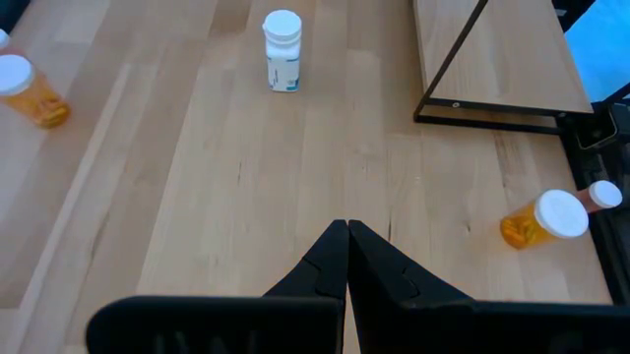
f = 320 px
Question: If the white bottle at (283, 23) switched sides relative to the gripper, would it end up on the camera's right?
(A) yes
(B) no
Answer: A

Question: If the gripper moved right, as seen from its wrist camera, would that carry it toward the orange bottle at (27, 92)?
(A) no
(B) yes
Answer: A

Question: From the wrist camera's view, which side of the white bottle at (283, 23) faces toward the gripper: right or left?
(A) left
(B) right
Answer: B

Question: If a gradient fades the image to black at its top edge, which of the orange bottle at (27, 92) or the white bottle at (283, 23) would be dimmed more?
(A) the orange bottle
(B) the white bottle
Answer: B

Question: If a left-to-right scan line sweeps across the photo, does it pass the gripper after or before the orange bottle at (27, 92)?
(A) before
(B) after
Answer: B

